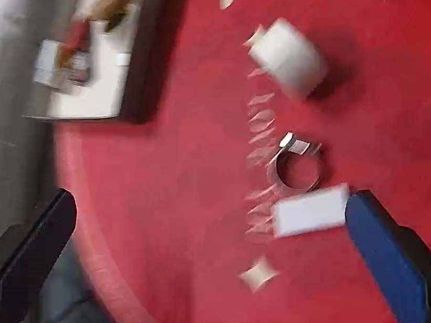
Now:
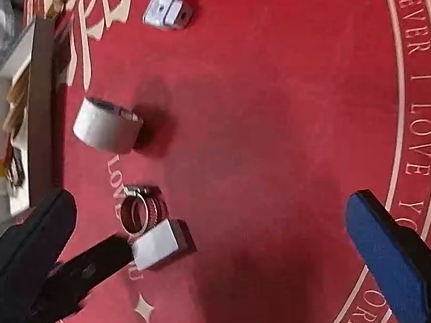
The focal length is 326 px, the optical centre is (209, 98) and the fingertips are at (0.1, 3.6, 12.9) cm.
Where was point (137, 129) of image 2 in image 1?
[322, 77]
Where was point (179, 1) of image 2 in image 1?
out of view
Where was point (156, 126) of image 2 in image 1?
[336, 82]
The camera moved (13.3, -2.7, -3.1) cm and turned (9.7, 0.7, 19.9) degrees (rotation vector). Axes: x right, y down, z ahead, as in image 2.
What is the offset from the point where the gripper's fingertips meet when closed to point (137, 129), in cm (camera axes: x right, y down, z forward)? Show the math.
In image 1: (322, 77)
Lens distortion: small
Corrected for the turn = (322, 77) rotated by (-9.7, -0.7, -19.9) degrees = (313, 95)
Parallax in x = 313 - 137 = 176 px
Pixels from centre = 313 - 209 = 104 px
Depth = (focal length * move right - pixels from centre * move ahead) / parallax = (326 * 13.3 - 104 * (-3.1)) / 176 = (4335.8 - (-322.4)) / 176 = 4658.2 / 176 = 26.5 cm
Right of the camera = (x - centre x) * depth / focal length = (137 - 209) * 26.5 / 326 = -5.9 cm
Down from the camera = (y - centre y) * depth / focal length = (129 - 98) * 26.5 / 326 = 2.5 cm
From the fingertips = (right, down, depth) - fingertips = (-5.9, 2.5, 26.5) - (0.1, 3.6, 12.9) = (-6.0, -1.1, 13.6) cm
Between the fingers? no
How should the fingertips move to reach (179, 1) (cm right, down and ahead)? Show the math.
In image 1: out of view, so can't triangulate
Estimated depth ≈ 26.3 cm
Right of the camera ≈ -2.5 cm
Down from the camera ≈ -8.1 cm
From the fingertips = (right, down, depth) - fingertips = (-2.5, -8.1, 26.3) - (0.1, 3.6, 12.9) = (-2.6, -11.7, 13.4) cm
Between the fingers? no
